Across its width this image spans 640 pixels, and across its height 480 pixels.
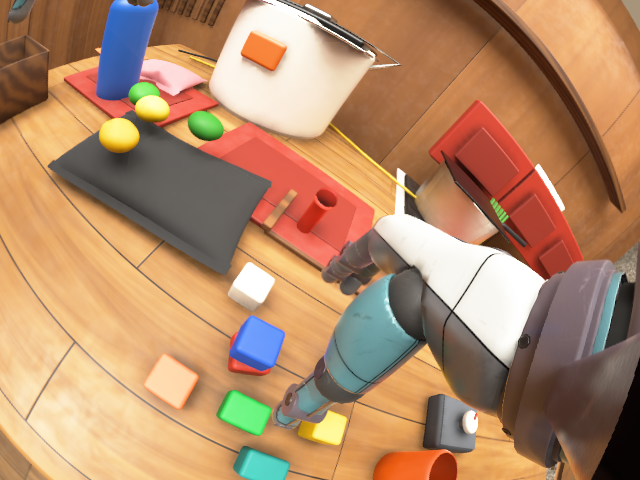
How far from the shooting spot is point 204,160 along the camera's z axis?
0.358m

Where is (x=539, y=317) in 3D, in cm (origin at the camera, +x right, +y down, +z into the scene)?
(5.7, 2.0, 4.6)

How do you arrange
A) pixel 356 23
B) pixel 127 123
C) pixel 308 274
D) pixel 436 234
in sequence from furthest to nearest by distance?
pixel 356 23
pixel 308 274
pixel 127 123
pixel 436 234

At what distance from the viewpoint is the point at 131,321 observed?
0.212 meters

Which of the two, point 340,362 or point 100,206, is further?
point 100,206

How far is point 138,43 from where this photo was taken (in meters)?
0.290

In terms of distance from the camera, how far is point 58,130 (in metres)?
0.250

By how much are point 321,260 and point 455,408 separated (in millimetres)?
358

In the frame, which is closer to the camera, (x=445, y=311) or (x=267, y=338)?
(x=445, y=311)

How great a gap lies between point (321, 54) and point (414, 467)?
722 millimetres

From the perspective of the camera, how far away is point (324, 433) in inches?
8.37

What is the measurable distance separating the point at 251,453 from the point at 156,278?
0.728 ft

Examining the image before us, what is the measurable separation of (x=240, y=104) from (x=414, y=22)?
884mm

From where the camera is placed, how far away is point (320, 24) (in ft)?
1.273

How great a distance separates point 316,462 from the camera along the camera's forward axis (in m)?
0.218

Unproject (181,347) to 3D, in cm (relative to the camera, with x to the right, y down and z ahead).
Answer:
(-15.2, 11.8, 23.1)

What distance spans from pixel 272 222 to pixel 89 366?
0.318 meters

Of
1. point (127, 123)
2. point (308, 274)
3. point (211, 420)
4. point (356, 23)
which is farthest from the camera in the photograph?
point (356, 23)

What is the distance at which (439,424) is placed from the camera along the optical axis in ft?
0.969

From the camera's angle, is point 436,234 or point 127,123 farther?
point 127,123

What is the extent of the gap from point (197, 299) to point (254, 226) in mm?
155

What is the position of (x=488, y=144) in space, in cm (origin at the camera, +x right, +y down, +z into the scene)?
(60.0, -34.0, 71.3)

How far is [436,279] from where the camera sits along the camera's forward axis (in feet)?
0.270
